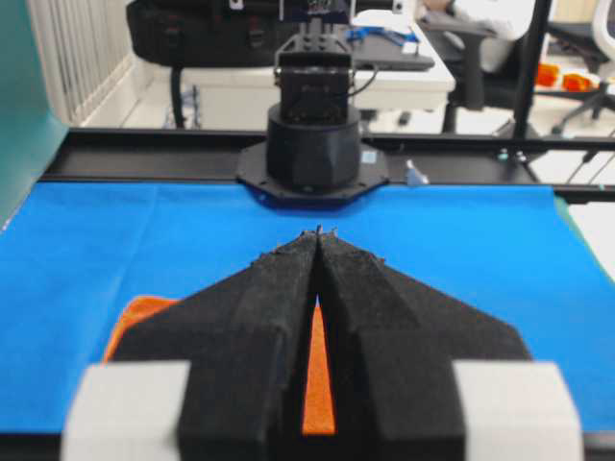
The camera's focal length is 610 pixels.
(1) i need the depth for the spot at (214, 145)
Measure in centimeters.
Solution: 95.4 cm.
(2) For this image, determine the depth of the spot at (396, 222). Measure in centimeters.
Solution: 75.7 cm.
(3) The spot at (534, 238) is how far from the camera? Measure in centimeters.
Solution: 72.7 cm.
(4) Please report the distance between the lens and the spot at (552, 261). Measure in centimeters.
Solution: 68.5 cm.
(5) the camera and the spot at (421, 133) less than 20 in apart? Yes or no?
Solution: No.
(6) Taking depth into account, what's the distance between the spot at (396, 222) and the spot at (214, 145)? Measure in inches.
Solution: 13.4 in.
